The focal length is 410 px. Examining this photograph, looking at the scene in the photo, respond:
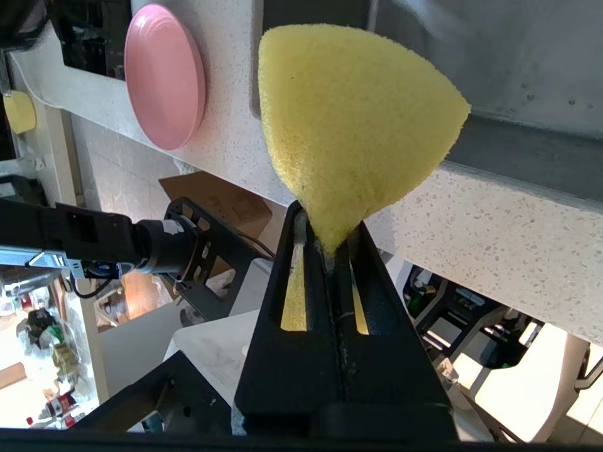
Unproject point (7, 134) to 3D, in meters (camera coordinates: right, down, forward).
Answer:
(-0.913, -0.286, 1.207)

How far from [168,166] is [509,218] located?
227.9 cm

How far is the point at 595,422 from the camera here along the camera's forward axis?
1.17 metres

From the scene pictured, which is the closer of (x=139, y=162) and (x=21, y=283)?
(x=21, y=283)

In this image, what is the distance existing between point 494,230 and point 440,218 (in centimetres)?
4.8

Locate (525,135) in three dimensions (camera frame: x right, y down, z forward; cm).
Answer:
(24.9, -10.1, 45.9)

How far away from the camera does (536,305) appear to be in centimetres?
33.5

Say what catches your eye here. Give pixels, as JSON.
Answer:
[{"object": "sponge", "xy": [351, 119]}]

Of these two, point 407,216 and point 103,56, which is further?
point 103,56

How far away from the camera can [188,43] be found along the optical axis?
513 mm

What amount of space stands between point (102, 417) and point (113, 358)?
5.847 ft

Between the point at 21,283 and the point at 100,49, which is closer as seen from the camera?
the point at 100,49

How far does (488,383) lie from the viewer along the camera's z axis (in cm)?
109.1

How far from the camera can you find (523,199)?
1.053ft

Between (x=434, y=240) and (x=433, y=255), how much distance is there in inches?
0.56

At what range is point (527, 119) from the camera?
49.2 cm

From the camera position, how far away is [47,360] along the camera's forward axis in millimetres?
1622

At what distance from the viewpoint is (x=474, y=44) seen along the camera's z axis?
505 mm
